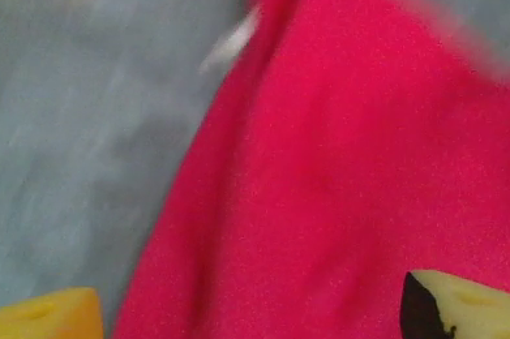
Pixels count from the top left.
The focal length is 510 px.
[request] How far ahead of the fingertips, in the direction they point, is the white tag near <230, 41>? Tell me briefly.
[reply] Still 0.154 metres.
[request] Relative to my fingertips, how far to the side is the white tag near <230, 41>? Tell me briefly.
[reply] My estimate is 0.009 metres left.
